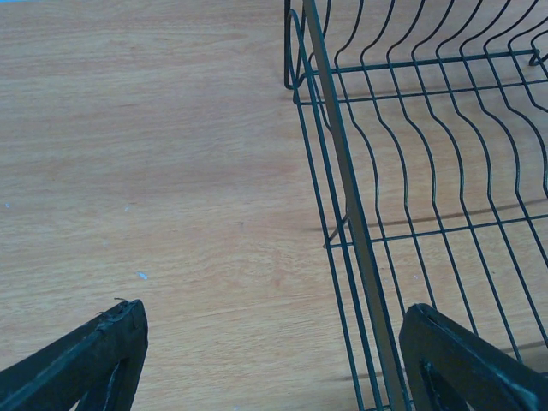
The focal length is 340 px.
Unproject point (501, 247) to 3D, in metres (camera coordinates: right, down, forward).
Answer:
(0.205, 0.040, 0.297)

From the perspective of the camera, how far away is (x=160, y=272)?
274 millimetres

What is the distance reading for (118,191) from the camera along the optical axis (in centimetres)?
29.3

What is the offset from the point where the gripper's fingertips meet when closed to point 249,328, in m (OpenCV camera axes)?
(-0.018, 0.065, 0.169)

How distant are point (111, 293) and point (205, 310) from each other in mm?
76

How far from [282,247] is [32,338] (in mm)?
205

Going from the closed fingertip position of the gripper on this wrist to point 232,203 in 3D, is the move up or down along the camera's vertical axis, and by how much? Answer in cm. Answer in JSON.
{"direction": "up", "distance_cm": 3.3}

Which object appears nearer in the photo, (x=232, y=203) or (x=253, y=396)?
(x=253, y=396)

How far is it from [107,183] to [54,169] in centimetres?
5.0

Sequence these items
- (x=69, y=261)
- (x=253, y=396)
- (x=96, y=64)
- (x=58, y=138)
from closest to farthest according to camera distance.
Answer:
(x=253, y=396), (x=69, y=261), (x=58, y=138), (x=96, y=64)

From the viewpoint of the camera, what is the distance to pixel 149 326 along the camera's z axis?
26.0cm

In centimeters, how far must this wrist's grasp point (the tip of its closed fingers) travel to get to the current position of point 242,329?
18.2

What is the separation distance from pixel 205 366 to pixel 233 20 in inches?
13.35

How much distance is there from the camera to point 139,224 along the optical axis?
11.23 inches

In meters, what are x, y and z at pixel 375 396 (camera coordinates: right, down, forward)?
(0.078, 0.145, 0.249)

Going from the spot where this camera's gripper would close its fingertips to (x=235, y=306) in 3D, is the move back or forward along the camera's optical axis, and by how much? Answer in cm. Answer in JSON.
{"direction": "forward", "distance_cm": 17.4}

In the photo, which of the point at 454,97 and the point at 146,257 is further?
the point at 454,97

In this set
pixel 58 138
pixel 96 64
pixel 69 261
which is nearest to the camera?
pixel 69 261

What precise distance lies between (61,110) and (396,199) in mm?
325

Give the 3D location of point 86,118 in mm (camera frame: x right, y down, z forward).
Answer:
(-174, -79, 313)

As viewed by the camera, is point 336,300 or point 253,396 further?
point 336,300

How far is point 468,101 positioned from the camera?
34.2 centimetres

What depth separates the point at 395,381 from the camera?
0.405 feet

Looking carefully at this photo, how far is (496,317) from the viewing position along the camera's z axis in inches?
10.92

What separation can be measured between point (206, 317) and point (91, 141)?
19.1cm

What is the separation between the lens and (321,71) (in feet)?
0.547

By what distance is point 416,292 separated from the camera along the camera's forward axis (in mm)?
280
